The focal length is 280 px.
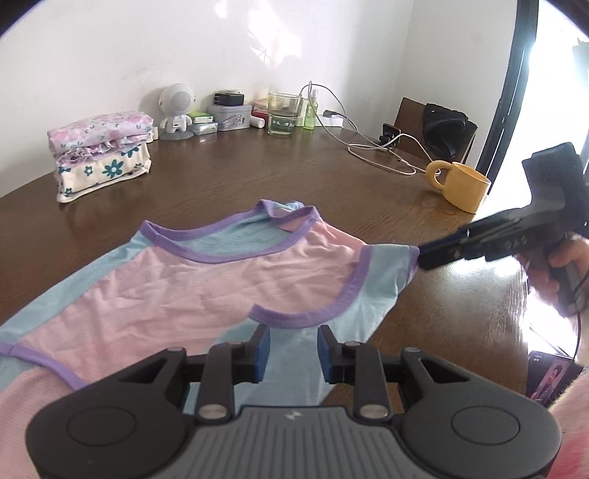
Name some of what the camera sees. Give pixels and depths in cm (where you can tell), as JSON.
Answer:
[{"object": "dark wooden table", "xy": [258, 170], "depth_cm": 43.4}, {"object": "yellow mug", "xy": [460, 184], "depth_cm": 45.9}, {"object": "glass", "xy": [284, 112]}]

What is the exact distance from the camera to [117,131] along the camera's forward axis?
0.308m

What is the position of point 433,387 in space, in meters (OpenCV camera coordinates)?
(0.039, 0.034, 0.065)

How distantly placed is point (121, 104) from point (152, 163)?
21.9 centimetres

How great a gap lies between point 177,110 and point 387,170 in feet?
1.612

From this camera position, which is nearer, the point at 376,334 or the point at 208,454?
the point at 208,454

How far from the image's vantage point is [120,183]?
0.348 metres

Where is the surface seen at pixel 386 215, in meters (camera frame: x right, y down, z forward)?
(0.137, -0.075, 0.383)

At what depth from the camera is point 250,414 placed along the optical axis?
0.056 meters

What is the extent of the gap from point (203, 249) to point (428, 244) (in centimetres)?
21.9

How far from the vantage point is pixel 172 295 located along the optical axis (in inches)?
8.17

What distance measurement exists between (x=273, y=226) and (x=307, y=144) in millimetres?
396

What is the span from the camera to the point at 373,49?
0.928m

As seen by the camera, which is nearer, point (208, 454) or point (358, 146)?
point (208, 454)

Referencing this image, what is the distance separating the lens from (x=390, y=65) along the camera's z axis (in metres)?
1.087

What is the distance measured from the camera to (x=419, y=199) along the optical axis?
462mm

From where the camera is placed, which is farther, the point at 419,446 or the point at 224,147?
the point at 224,147

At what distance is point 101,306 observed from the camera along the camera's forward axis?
7.18 inches
